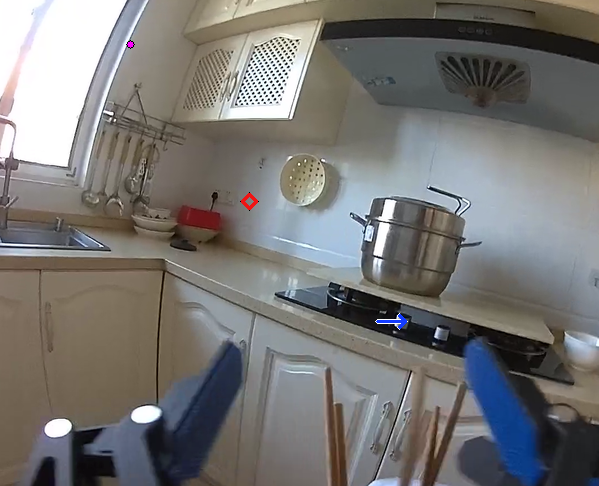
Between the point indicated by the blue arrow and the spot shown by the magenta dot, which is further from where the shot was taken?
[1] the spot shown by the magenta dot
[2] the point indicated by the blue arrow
[1] the spot shown by the magenta dot

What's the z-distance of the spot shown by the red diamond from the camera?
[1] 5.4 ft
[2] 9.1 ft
[1] 5.4 ft

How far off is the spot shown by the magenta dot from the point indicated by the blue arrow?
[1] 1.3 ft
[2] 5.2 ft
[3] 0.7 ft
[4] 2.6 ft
[2] 5.2 ft

